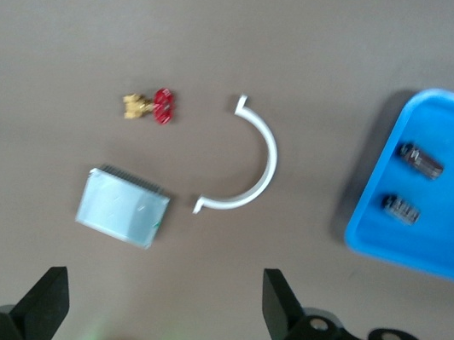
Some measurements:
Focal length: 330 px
### L/R offset to the white curved bracket at (245,112) from the tips, in millimeters?
96mm right

### left or right to line up w/ the red handwheel at (163,101)?
left

### For alignment with the white curved bracket at (245,112), how much vertical motion in the tool frame does the gripper need, in millimeters?
105mm up

